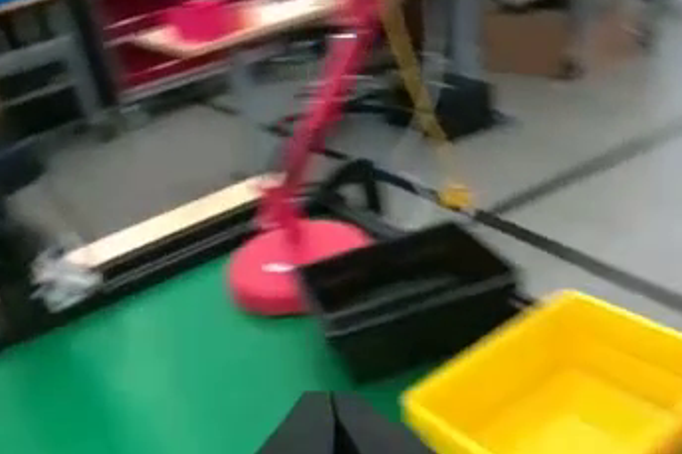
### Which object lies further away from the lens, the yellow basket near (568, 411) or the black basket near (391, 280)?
The black basket

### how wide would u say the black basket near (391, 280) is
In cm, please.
Roughly 15.0cm

